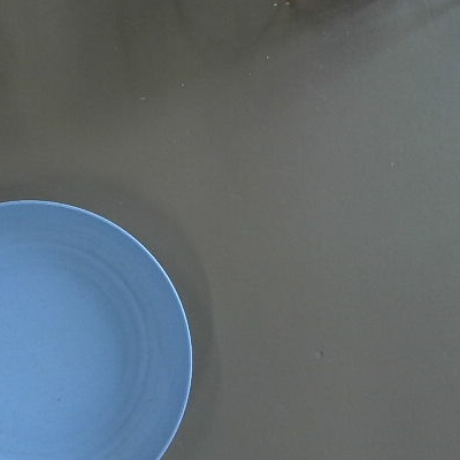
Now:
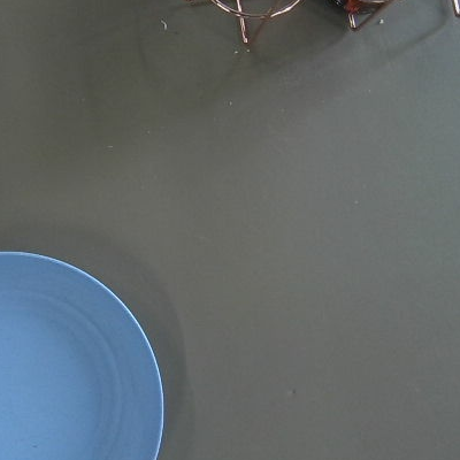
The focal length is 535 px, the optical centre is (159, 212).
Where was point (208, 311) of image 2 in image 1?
[237, 269]
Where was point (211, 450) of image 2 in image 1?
[235, 409]
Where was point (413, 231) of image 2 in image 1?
[448, 196]
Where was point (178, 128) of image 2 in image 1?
[213, 81]
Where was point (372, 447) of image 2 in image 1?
[396, 412]
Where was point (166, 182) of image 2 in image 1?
[198, 137]
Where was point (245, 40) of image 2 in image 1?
out of view
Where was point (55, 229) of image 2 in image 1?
[84, 181]
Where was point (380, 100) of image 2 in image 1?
[421, 60]
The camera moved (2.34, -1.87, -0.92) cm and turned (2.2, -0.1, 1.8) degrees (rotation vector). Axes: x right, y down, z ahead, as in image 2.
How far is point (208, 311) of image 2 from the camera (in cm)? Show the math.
Same point in image 1: (237, 269)
Lens distortion: small
With the camera's turn undone = (237, 269) rotated by (-2.2, 0.1, -1.8) degrees = (240, 287)
Shift in x = 240 − 208 = 32 px
Pixels from centre = 240 − 159 = 81 px
Depth = (focal length × move right − pixels from centre × move ahead) ÷ shift = (535 × 2.34 − 81 × (-0.92)) ÷ 32 = (1251.9 − (-74.52)) ÷ 32 = 1326.42 ÷ 32 = 41.5 cm
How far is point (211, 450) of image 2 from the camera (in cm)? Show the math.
Same point in image 1: (235, 409)
Lens distortion: small
With the camera's turn undone = (235, 409) rotated by (-2.2, 0.1, -1.8) degrees = (244, 430)
Shift in x = 244 − 211 = 33 px
Pixels from centre = 244 − 159 = 85 px
Depth = (focal length × move right − pixels from centre × move ahead) ÷ shift = (535 × 2.34 − 85 × (-0.92)) ÷ 33 = (1251.9 − (-78.2)) ÷ 33 = 1330.1 ÷ 33 = 40.3 cm
